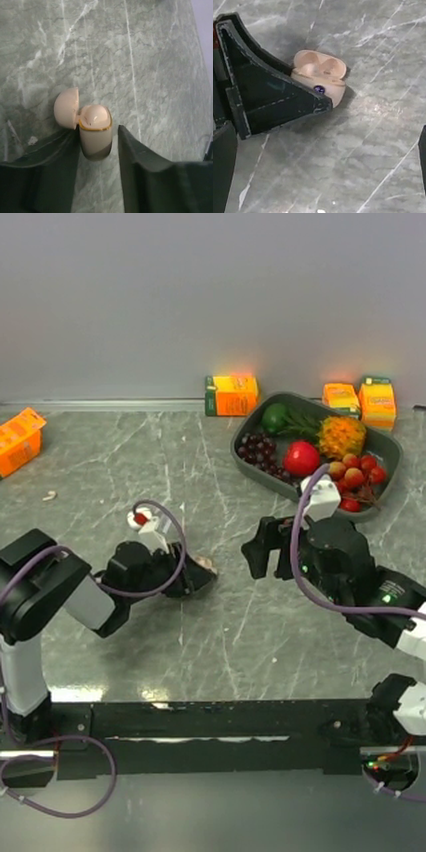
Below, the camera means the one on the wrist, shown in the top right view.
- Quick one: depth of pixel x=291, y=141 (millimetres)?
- 379 millimetres
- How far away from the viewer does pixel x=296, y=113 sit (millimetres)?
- 330 millimetres
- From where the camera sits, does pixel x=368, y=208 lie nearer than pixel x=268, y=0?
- yes
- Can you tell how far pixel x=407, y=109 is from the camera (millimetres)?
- 344 millimetres
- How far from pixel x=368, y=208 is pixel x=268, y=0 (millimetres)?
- 258 millimetres
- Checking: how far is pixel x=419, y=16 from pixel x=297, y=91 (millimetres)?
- 147 millimetres
